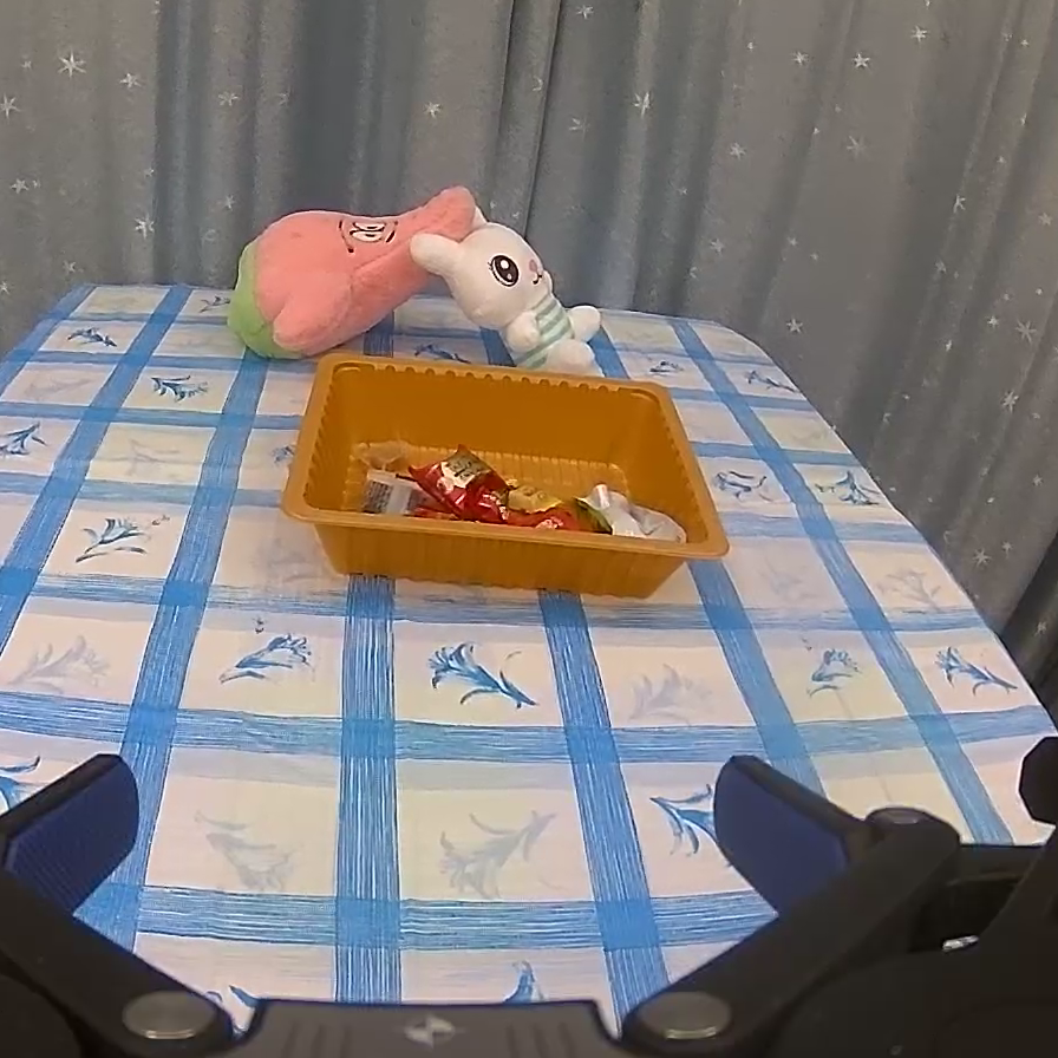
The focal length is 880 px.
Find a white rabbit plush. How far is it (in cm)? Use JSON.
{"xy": [494, 273], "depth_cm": 73.8}
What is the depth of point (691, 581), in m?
0.59
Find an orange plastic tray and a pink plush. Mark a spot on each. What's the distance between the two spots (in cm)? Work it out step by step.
Orange plastic tray: pixel (553, 432), depth ~ 68.1 cm
Pink plush: pixel (322, 278), depth ~ 74.3 cm
Gap across the image ~ 23.9 cm
Depth gap = 74.3 - 68.1 = 6.2 cm
Straight-line distance = sqrt(gap across the image**2 + depth gap**2) = sqrt(23.9**2 + 6.2**2) = 24.7 cm
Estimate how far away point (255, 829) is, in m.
0.40
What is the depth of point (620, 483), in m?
0.67
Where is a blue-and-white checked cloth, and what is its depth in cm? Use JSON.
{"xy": [407, 790], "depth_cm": 42.7}
